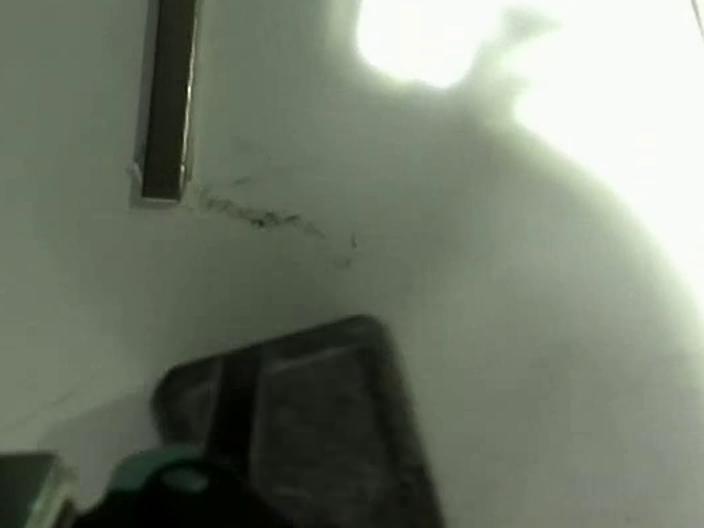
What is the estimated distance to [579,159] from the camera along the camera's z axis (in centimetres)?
24.1

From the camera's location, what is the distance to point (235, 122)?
244 mm

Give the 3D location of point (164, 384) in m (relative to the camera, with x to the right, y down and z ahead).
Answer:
(-0.044, 0.029, 0.229)

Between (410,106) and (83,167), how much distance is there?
0.082 m

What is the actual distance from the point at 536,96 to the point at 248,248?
81mm

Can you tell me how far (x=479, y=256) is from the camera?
0.237 metres

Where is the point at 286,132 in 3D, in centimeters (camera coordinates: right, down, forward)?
(-1.6, -3.2, 24.3)

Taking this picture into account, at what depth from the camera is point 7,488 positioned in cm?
10.8

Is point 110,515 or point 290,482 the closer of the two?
point 110,515

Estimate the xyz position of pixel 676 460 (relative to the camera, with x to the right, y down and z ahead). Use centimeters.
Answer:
(7.5, 4.6, 22.8)

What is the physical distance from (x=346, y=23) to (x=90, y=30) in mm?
65

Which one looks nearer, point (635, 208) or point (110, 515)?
point (110, 515)

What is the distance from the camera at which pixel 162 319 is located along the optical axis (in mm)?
234

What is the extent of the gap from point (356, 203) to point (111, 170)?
0.061 meters

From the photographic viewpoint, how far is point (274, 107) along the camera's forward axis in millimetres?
244

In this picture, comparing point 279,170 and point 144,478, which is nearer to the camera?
point 144,478

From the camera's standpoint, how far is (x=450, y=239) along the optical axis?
0.780 feet

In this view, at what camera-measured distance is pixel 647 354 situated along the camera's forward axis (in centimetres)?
23.3

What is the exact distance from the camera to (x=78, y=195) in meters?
0.240

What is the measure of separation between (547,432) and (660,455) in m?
0.027
